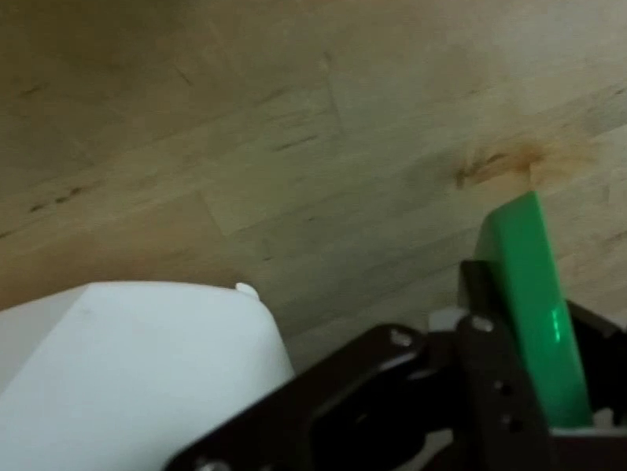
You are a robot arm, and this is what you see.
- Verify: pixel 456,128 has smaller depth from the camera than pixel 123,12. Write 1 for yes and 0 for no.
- 0
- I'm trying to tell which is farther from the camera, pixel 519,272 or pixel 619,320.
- pixel 619,320
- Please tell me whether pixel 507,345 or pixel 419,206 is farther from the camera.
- pixel 419,206
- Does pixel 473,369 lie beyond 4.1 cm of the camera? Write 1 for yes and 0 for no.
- 1
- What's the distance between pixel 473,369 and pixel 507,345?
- It comes to 1.5 cm.
